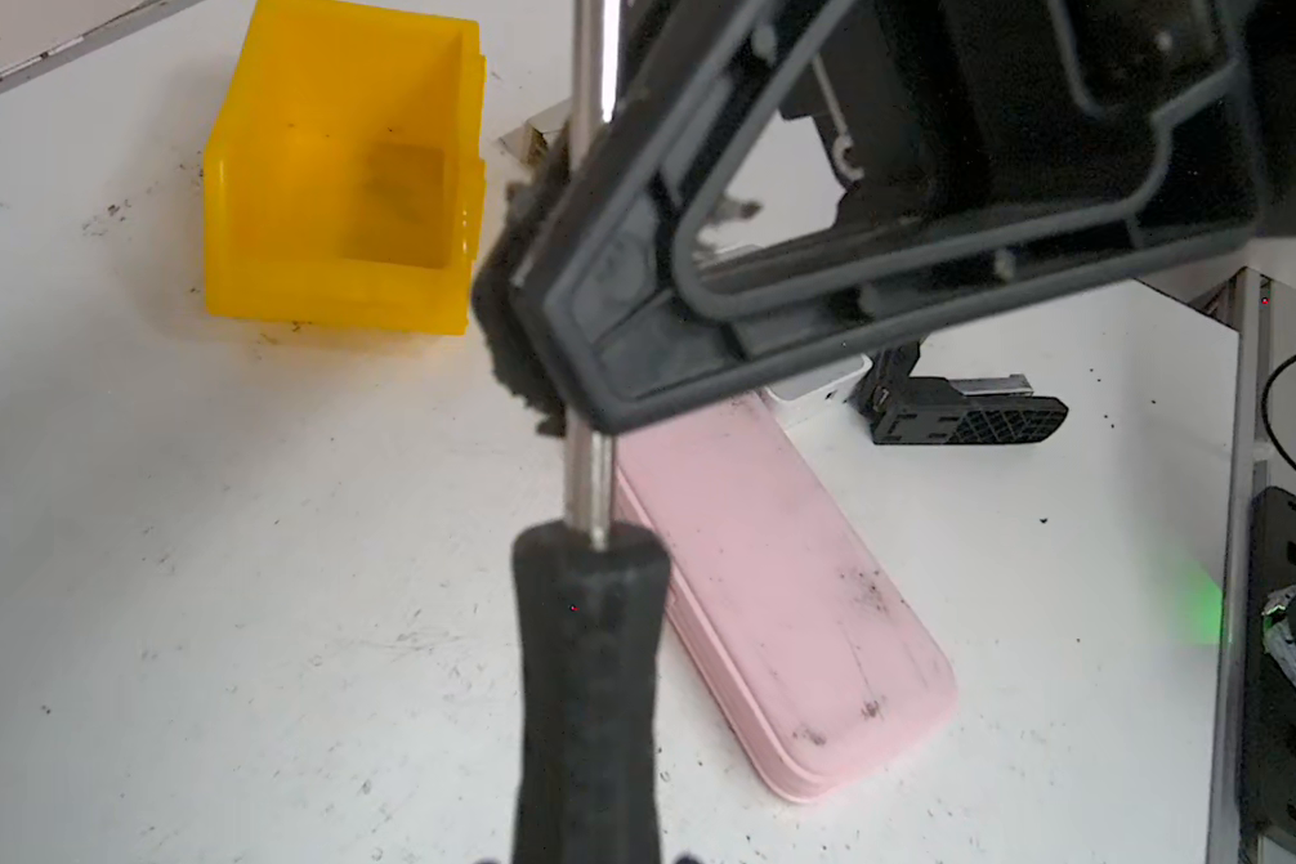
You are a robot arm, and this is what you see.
What would you say the width of the yellow bin is, in centimetres? 12 cm.
From the pink case at (832, 683), how far is the yellow bin at (343, 168), in centimetres? 38 cm.
Okay, the yellow bin versus the pink case: which one's closer to the camera? The pink case.
